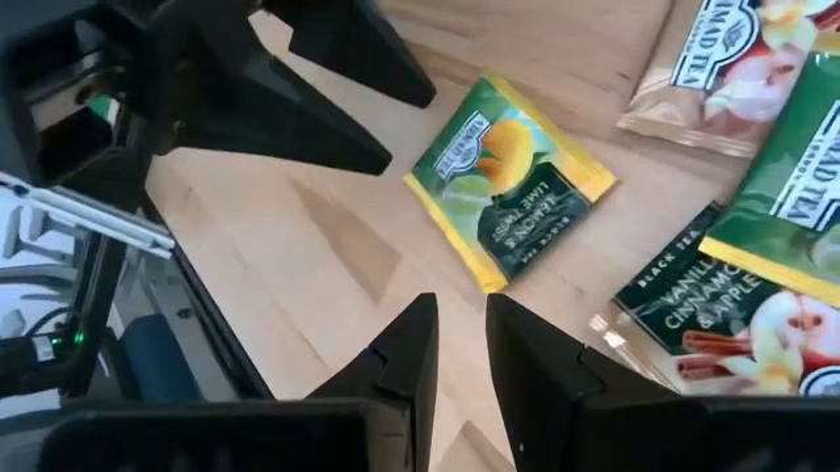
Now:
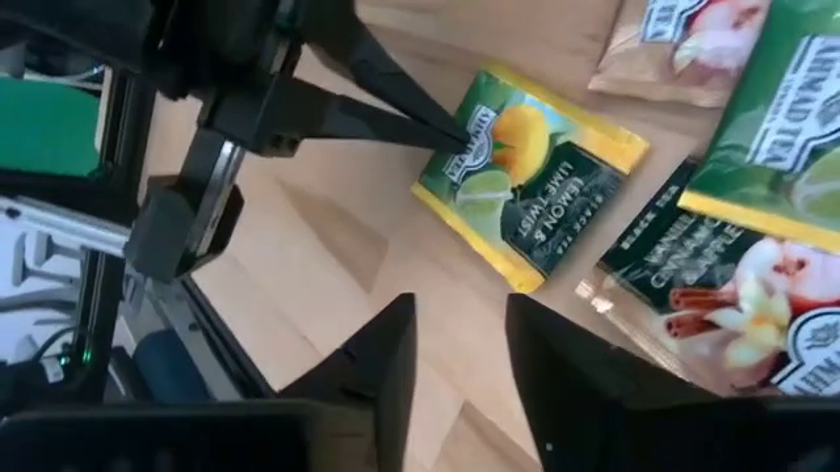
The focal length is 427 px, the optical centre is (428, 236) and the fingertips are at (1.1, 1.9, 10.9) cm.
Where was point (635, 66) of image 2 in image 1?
[666, 108]
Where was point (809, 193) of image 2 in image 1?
[830, 252]
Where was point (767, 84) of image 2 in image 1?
[795, 141]
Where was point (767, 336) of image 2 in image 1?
[779, 387]
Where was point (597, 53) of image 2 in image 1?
[629, 90]
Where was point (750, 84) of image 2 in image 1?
[778, 139]
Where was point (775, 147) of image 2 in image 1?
[799, 203]
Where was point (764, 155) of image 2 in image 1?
[788, 210]
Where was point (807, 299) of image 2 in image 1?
[822, 356]
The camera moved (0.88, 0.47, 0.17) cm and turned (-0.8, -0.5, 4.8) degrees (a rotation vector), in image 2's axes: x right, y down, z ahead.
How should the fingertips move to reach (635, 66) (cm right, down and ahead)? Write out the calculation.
Match in image 1: (666, 108)
Lens distortion: small
With the camera's turn undone = (666, 108) rotated by (0.8, 0.5, -4.8) degrees = (660, 81)
Parallax in x = 660 - 635 = 25 px
Pixels from centre = 660 - 428 = 232 px
Depth = (focal length * move right - pixels from centre * move ahead) / parallax = (427 * 0.88 - 232 * 0.17) / 25 = (375.76 - 39.44) / 25 = 336.32 / 25 = 13.5 cm
Right of the camera = (x - centre x) * depth / focal length = (635 - 428) * 13.5 / 427 = 6.5 cm
Down from the camera = (y - centre y) * depth / focal length = (66 - 236) * 13.5 / 427 = -5.4 cm
From the fingertips = (right, down, depth) - fingertips = (6.5, -5.4, 13.5) - (1.1, 1.9, 10.9) = (5.4, -7.3, 2.6) cm
Is that point where the fingertips would close? no
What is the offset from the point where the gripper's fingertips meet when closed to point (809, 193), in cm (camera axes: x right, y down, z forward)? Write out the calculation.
Match in image 1: (830, 252)
Lens distortion: small
With the camera's turn undone = (830, 252) rotated by (0.8, 0.5, -4.8) degrees = (837, 212)
Parallax in x = 837 - 809 = 28 px
Pixels from centre = 837 - 428 = 409 px
Depth = (focal length * move right - pixels from centre * move ahead) / parallax = (427 * 0.88 - 409 * 0.17) / 28 = (375.76 - 69.53) / 28 = 306.23 / 28 = 10.9 cm
Right of the camera ≈ 9.9 cm
Down from the camera ≈ -1.1 cm
From the fingertips = (right, down, depth) - fingertips = (9.9, -1.1, 10.9) - (1.1, 1.9, 10.9) = (8.8, -3.0, 0.0) cm
Is that point where the fingertips would close? no
